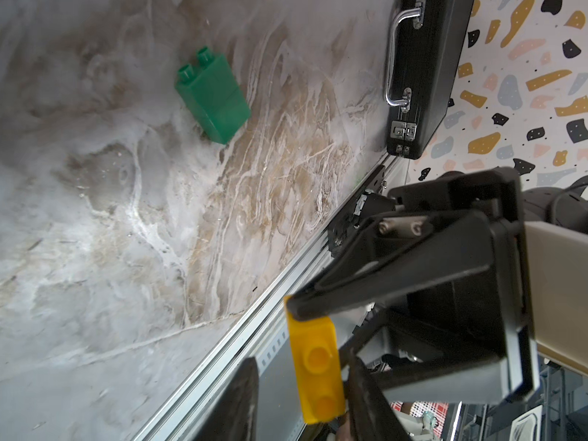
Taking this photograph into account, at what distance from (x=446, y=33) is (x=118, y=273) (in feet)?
1.480

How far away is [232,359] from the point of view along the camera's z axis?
0.281 meters

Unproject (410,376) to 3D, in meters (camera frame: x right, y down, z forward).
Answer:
(0.050, 0.062, 0.101)

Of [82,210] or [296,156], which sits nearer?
[82,210]

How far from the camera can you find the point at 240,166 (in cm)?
21.0

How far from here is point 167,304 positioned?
0.633 ft

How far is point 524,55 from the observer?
0.448 m

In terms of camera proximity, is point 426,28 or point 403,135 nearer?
point 426,28

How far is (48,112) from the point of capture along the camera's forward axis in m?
0.116

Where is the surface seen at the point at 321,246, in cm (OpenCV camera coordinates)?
(4.3, 3.9, 38.2)

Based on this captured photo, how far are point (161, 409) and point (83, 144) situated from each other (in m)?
0.212

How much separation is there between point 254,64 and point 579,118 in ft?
2.034

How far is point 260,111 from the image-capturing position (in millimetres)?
210

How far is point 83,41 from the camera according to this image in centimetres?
11.9

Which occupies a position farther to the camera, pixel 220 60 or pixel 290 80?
pixel 290 80

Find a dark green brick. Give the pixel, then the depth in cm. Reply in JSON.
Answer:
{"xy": [212, 101], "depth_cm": 15.9}

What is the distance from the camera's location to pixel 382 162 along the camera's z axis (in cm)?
49.1

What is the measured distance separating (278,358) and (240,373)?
32.2cm
